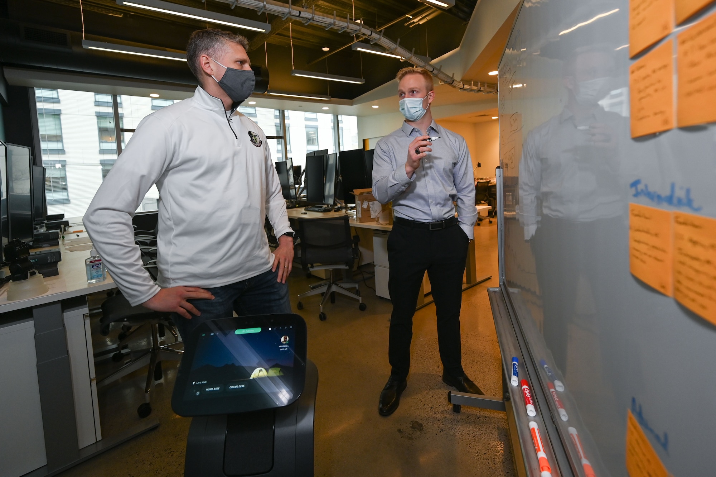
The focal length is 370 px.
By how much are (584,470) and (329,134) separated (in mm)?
10764

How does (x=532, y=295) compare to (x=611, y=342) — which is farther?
(x=532, y=295)

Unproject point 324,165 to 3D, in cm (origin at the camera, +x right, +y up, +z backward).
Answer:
(-40, 88, -445)

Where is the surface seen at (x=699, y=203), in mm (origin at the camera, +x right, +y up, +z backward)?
(313, 32, -338)

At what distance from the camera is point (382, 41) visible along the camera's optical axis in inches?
217

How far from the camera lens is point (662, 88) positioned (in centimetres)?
38

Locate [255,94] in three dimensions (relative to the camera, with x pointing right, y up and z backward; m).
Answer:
(-2.07, 2.90, -7.43)

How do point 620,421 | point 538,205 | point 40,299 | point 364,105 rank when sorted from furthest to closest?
point 364,105 > point 40,299 > point 538,205 > point 620,421

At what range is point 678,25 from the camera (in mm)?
354

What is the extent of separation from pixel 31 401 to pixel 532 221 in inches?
84.1

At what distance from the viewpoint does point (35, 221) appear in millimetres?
3439

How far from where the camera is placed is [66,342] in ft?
5.50

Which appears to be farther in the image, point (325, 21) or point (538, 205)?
point (325, 21)

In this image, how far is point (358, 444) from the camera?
71.5 inches

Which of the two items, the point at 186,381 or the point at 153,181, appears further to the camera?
the point at 153,181

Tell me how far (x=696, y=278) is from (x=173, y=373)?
2.92 m

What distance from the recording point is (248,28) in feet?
14.9

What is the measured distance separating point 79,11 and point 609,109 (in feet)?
26.2

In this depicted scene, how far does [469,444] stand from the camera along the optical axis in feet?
5.82

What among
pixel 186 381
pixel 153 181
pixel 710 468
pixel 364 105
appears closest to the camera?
pixel 710 468

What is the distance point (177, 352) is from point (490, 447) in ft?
6.32

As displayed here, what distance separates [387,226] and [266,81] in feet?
15.3

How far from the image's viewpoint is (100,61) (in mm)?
5297
